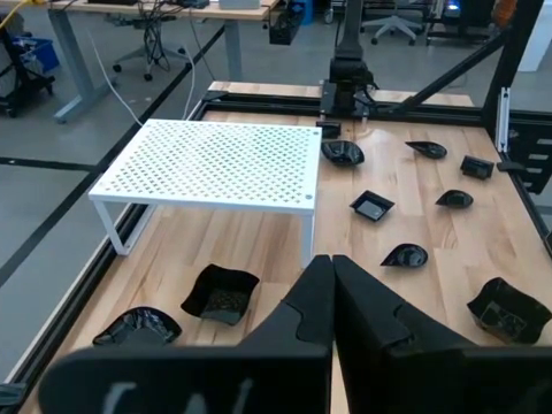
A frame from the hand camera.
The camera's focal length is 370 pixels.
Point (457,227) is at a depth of 0.66 m.
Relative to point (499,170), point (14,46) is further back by 1.95 m.
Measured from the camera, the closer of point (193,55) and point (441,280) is point (441,280).
